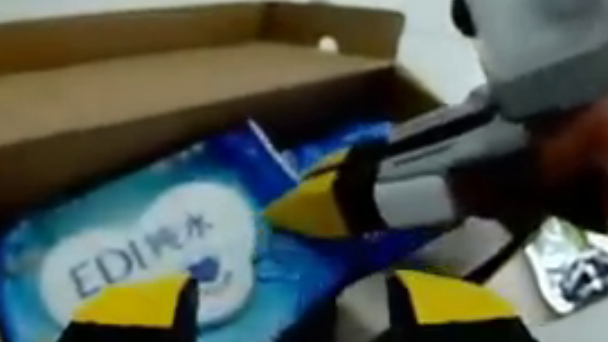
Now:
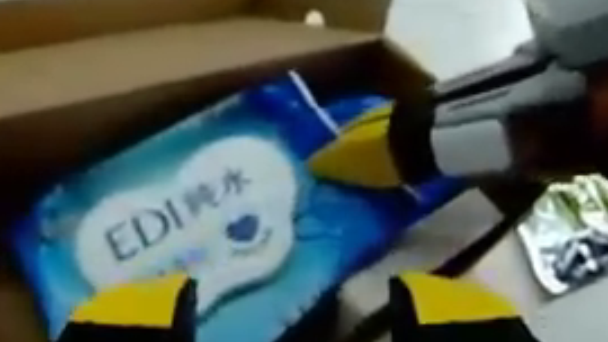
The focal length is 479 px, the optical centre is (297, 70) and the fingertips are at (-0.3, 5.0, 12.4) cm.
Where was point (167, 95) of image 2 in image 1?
[179, 123]
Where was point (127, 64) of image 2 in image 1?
[143, 88]
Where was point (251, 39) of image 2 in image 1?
[264, 65]
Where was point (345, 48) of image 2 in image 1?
[358, 75]
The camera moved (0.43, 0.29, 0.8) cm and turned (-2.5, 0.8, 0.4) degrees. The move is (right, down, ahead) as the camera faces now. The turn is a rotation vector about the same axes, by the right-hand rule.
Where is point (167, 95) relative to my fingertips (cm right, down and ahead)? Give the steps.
Same point in image 1: (179, 123)
Lens distortion: small
With the camera's turn undone = (179, 123) rotated by (2.5, -0.8, -0.4) degrees = (173, 103)
Disparity in y = 103 - 95 = 8 px, too small to triangulate
Depth by eye ≈ 23.4 cm
Right of the camera ≈ -6.5 cm
Down from the camera ≈ 1.3 cm
From the fingertips = (right, down, depth) - fingertips = (-6.5, 1.3, 23.4) - (-0.3, 5.0, 12.4) = (-6.2, -3.7, 11.0) cm
Between the fingers? no
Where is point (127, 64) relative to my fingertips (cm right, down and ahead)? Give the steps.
Same point in image 1: (143, 88)
Lens distortion: too large to triangulate
Depth by eye ≈ 26.4 cm
Right of the camera ≈ -9.8 cm
Down from the camera ≈ -0.4 cm
From the fingertips = (right, down, depth) - fingertips = (-9.8, -0.4, 26.4) - (-0.3, 5.0, 12.4) = (-9.5, -5.4, 14.0) cm
Between the fingers? no
